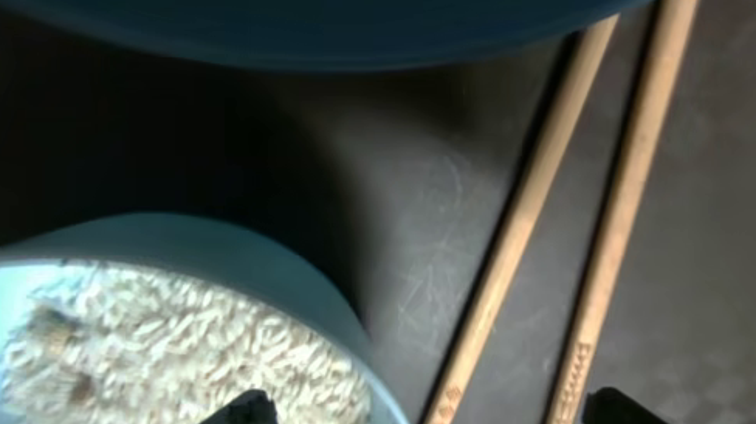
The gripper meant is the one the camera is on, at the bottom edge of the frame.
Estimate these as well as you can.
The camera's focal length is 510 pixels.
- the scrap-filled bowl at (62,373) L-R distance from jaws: 9.0 centimetres left
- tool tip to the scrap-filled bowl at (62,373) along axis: 2.5 centimetres
